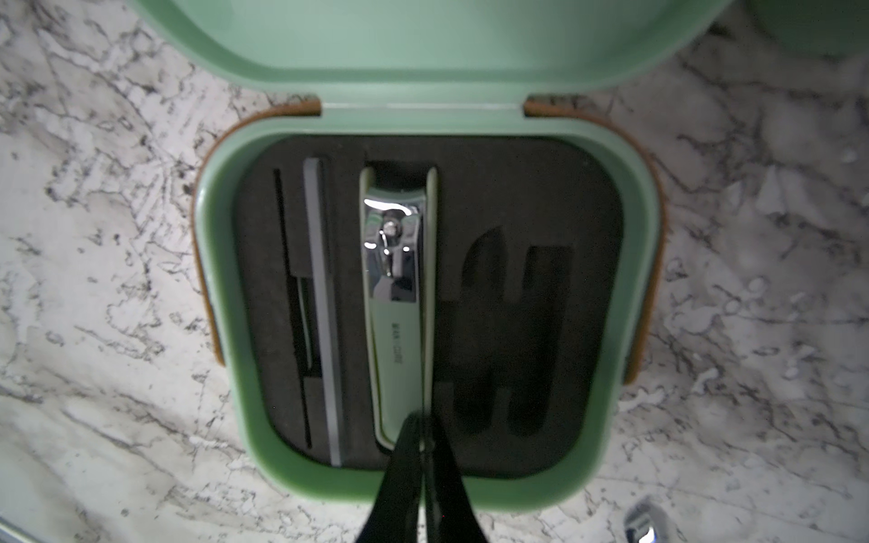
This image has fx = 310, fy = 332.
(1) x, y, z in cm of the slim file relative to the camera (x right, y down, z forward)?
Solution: [-2.8, 1.1, 8.3]
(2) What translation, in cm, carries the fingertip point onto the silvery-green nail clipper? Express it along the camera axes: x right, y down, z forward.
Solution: [-0.7, -4.0, -1.3]
